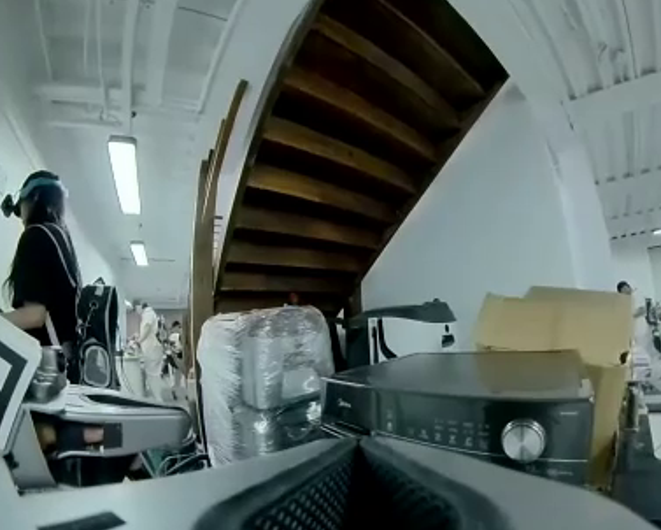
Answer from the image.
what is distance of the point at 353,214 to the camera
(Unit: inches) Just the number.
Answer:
74.6
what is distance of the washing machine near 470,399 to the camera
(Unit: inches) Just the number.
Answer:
13.6
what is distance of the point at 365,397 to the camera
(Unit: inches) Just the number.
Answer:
19.7
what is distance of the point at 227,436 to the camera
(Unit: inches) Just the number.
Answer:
37.2
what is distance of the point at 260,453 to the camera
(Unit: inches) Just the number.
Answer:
35.1
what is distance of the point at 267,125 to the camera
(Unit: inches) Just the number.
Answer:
49.6
